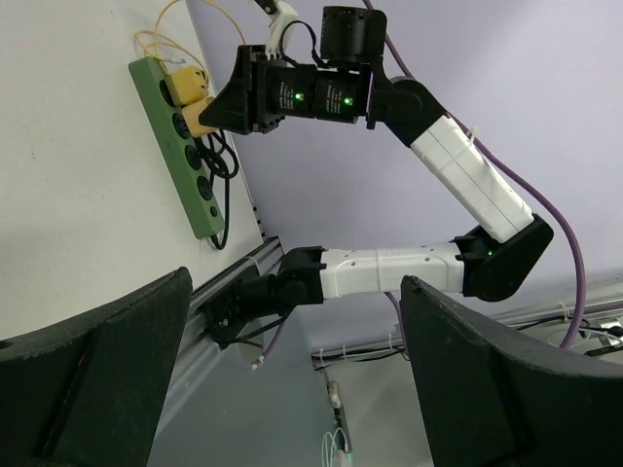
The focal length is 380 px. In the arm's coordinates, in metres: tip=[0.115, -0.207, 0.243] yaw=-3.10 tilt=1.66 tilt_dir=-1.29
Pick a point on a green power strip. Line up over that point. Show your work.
Green power strip: pixel (178, 148)
Spot straight below the gripper: left of the image
Gap right in the image ≈ 0.032 m
Gap up in the image ≈ 0.367 m
Image right, in the arm's axes = (cos(yaw), sin(yaw)) = (cos(-3.10), sin(-3.10)) = (-0.999, -0.042)
Image up, in the arm's axes = (-sin(yaw), cos(yaw)) = (0.042, -0.999)
Move = gap right × image right + gap up × image up = 0.032 × (-0.999, -0.042) + 0.367 × (0.042, -0.999) = (-0.017, -0.368) m
Target = tip + move = (0.115, -0.207) + (-0.017, -0.368) = (0.098, -0.575) m
Distance to move = √((-0.017)² + (-0.368)²) = 0.368 m
Already lined up (within 0.02 m)? 0.368 ≥ 0.02, so no
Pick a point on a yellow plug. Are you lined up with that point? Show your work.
Yellow plug: pixel (187, 83)
Spot straight below the gripper: left of the image
Gap right in the image ≈ -0.032 m, ignoring height (the point only appears right of the landing spot because of the viewpoint)
Gap up in the image ≈ 0.407 m
Image right, in the arm's axes = (cos(yaw), sin(yaw)) = (cos(-3.10), sin(-3.10)) = (-0.999, -0.042)
Image up, in the arm's axes = (-sin(yaw), cos(yaw)) = (0.042, -0.999)
Move = gap right × image right + gap up × image up = -0.032 × (-0.999, -0.042) + 0.407 × (0.042, -0.999) = (0.049, -0.405) m
Target = tip + move = (0.115, -0.207) + (0.049, -0.405) = (0.164, -0.612) m
Distance to move = √(0.049² + (-0.405)²) = 0.408 m
Lined up (within 0.02 m)? 0.408 ≥ 0.02, so no
